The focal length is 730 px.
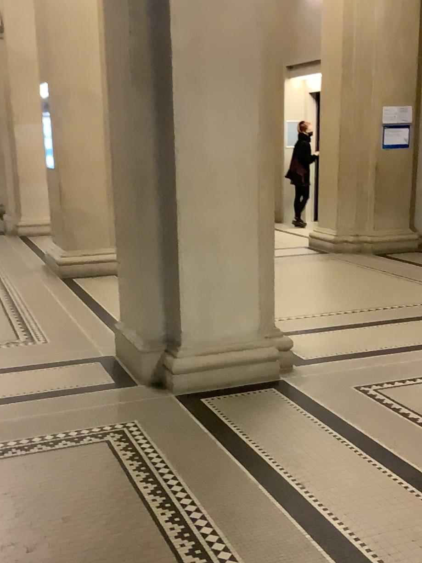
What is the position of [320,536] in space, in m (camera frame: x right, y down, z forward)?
(0.41, 0.97, 2.73)

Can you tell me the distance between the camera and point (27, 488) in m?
3.15

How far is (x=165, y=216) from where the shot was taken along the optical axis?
4288mm

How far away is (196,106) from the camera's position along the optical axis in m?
4.19

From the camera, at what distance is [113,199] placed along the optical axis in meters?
4.62

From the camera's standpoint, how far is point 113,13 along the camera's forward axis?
13.9 ft

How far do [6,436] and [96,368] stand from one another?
3.74 feet

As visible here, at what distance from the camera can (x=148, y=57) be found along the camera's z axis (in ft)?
14.0

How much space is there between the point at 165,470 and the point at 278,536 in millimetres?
748

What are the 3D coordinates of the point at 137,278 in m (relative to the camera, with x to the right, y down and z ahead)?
(-0.47, -0.02, 4.67)

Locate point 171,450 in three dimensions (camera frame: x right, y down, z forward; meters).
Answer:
(-0.19, 0.83, 3.54)

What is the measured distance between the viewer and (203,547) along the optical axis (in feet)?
8.75

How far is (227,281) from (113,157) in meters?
1.02

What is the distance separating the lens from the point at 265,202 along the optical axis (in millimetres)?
4606

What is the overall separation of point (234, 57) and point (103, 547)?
9.09ft

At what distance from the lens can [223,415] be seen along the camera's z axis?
398 cm

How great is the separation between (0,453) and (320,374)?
6.76 ft
